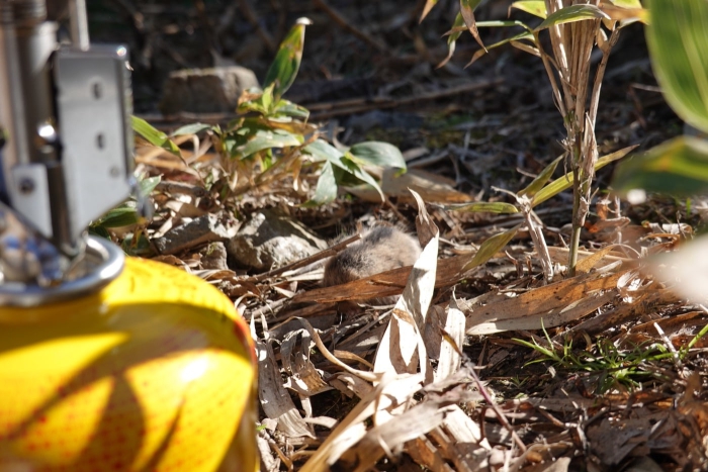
Operator: Which is further off, the gray stone at pixel (205,89) or the green leaf at pixel (569,179)?
Robot: The gray stone
Operator: Give the depth of the small brown rodent relative to the camera. Measure in inches.
Robot: Roughly 31.3 inches
Operator: Taking the spot at pixel (73,108) as the closer one, how much farther is the green shrub in background at pixel (270,143)? Measure in inches.
Robot: Roughly 11.6 inches
Operator: Which one is deeper in the image, the spot at pixel (658,23) or the curled dry leaf at pixel (415,305)?
Robot: The curled dry leaf at pixel (415,305)
Operator: From this vantage point, how far off is the dry grass blade at pixel (277,395)? Measure in inches.
Robot: Roughly 25.8 inches
Operator: Is the spot at pixel (637,69) or the spot at pixel (15,359) the nearer one?
Robot: The spot at pixel (15,359)
Operator: How far is the small brown rodent at pixel (372,257) to the spot at pixel (637,69)? Measure in inches.
Robot: Roughly 18.0 inches
